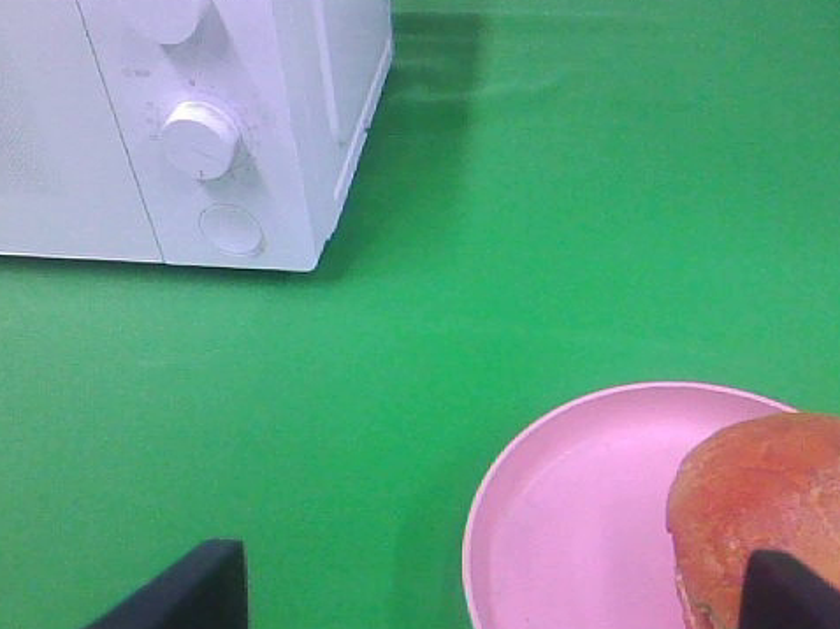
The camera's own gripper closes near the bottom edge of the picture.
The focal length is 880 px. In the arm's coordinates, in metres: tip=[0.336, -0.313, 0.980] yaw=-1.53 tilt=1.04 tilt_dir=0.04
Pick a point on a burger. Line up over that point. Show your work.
Burger: pixel (811, 513)
Spot straight below the gripper: below the picture
Gap right in the picture ≈ 0.111 m
Gap up in the picture ≈ 0.101 m
Picture right, in the arm's axes = (cos(yaw), sin(yaw)) = (cos(-1.53), sin(-1.53)) = (0.041, -0.999)
Picture up, in the arm's axes = (-sin(yaw), cos(yaw)) = (0.999, 0.041)
Move = gap right × picture right + gap up × picture up = 0.111 × (0.041, -0.999) + 0.101 × (0.999, 0.041) = (0.105, -0.107) m
New position = tip + move = (0.336, -0.313) + (0.105, -0.107) = (0.441, -0.420) m
Length of the move = √(0.105² + (-0.107)²) = 0.150 m
Already lined up (within 0.02 m)? 0.150 ≥ 0.02, so no
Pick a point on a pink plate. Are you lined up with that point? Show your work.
Pink plate: pixel (570, 568)
Spot straight below the gripper: below the picture
Gap right in the picture ≈ 0.042 m
Gap up in the picture ≈ 0.133 m
Picture right, in the arm's axes = (cos(yaw), sin(yaw)) = (cos(-1.53), sin(-1.53)) = (0.041, -0.999)
Picture up, in the arm's axes = (-sin(yaw), cos(yaw)) = (0.999, 0.041)
Move = gap right × picture right + gap up × picture up = 0.042 × (0.041, -0.999) + 0.133 × (0.999, 0.041) = (0.135, -0.037) m
New position = tip + move = (0.336, -0.313) + (0.135, -0.037) = (0.471, -0.350) m
Length of the move = √(0.135² + (-0.037)²) = 0.140 m
Lined up (within 0.02 m)? 0.140 ≥ 0.02, so no
